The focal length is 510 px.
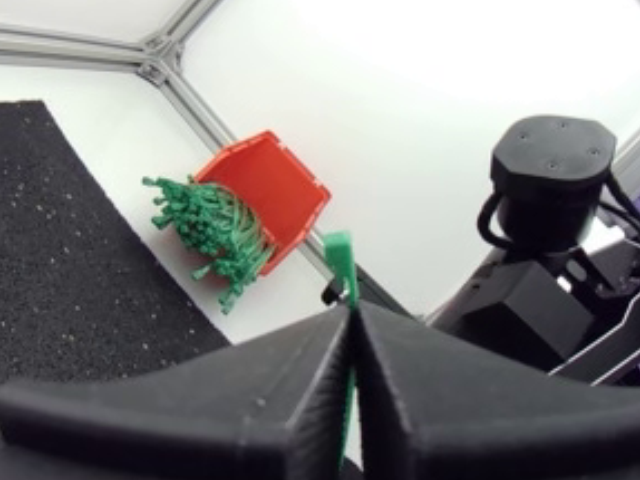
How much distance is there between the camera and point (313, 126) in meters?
0.860

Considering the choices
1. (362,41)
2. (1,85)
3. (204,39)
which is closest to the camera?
(1,85)

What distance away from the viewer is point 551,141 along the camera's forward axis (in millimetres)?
228

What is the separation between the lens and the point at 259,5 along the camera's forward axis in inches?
32.57

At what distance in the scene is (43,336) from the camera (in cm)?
35.6

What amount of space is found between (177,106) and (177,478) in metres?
0.911

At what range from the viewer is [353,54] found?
0.812 metres

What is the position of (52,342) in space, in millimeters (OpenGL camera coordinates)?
(-213, -87, -360)

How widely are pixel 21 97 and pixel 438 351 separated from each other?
0.628m

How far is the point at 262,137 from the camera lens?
73.9cm

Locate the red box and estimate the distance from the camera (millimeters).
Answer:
[266, 197], 759 millimeters

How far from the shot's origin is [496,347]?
229 mm

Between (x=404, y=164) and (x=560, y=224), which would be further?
(x=404, y=164)

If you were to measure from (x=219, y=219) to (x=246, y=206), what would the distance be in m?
0.153

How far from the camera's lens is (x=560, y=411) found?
4.1cm

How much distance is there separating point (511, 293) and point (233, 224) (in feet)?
1.359

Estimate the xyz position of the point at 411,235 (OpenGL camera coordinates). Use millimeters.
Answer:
(158, 7, -868)

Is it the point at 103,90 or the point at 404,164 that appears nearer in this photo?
the point at 103,90
